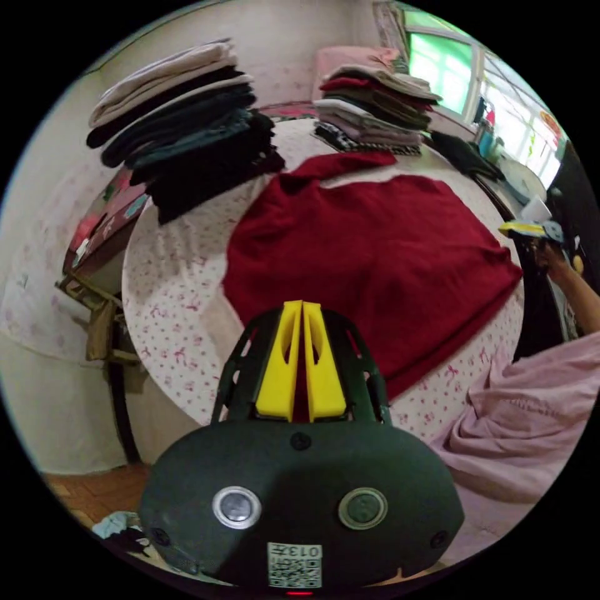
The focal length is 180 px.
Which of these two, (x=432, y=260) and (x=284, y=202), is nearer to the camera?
(x=432, y=260)

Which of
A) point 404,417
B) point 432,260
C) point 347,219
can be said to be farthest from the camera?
point 347,219

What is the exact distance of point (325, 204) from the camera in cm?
36.8

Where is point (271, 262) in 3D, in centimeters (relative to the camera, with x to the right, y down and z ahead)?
(-5.6, -7.7, 31.6)

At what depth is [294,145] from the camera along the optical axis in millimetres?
545

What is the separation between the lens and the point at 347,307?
0.282 m

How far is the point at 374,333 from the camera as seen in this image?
0.242 metres

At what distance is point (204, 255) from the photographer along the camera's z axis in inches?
14.09

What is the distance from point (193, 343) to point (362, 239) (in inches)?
15.19

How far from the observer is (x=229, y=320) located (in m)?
0.287

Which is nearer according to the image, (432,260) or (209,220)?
(432,260)

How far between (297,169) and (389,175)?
31.3 centimetres

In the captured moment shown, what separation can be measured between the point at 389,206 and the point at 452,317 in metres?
0.295

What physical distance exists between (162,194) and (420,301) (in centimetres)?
67.1

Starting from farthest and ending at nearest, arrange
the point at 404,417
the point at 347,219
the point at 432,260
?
the point at 347,219 > the point at 432,260 > the point at 404,417

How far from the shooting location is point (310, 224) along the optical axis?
348mm

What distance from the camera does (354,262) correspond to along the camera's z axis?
1.011ft

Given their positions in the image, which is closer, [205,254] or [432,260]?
[432,260]

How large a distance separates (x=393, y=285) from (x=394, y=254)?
0.237ft

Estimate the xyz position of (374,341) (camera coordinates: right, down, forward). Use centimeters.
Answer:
(10.5, 5.3, 23.9)

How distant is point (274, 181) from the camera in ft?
1.136

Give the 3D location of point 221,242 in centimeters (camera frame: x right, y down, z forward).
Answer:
(-18.6, -14.5, 36.8)

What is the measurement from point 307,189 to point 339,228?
0.144m
